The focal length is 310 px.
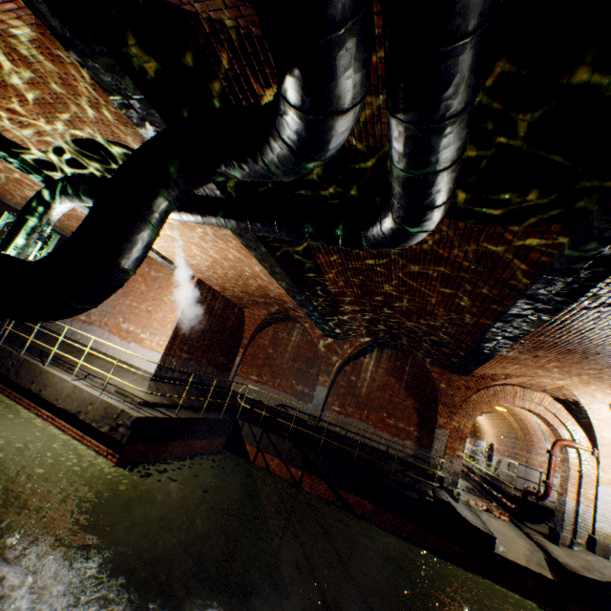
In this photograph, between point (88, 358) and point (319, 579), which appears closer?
point (319, 579)

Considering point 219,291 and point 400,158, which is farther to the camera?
point 219,291

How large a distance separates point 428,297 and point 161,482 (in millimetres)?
9023

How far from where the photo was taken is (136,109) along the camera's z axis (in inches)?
138

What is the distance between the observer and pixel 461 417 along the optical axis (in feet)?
38.5

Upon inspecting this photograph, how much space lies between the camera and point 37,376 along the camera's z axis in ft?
29.4

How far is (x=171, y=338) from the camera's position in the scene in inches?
434

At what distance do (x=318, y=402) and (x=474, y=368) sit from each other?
21.4 feet

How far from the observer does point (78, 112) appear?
474 centimetres

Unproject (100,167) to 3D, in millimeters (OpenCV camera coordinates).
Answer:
(-4195, -2826, 6258)

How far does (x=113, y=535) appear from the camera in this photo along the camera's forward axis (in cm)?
773

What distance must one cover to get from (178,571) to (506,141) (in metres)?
13.4

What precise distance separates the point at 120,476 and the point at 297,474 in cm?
586

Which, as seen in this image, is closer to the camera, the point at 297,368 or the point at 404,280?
the point at 404,280

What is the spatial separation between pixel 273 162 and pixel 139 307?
36.6 feet

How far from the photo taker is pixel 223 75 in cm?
309

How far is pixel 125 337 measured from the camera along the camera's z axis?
454 inches

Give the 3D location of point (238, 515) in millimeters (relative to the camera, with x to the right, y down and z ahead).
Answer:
(-2392, 7449, 10859)

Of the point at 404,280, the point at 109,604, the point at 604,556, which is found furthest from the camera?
the point at 604,556

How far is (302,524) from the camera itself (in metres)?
10.2

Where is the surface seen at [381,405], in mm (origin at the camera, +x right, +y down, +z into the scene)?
(3187, 4189, 12828)

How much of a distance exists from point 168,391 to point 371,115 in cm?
1061

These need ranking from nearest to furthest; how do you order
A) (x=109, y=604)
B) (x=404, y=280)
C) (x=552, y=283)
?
1. (x=552, y=283)
2. (x=404, y=280)
3. (x=109, y=604)
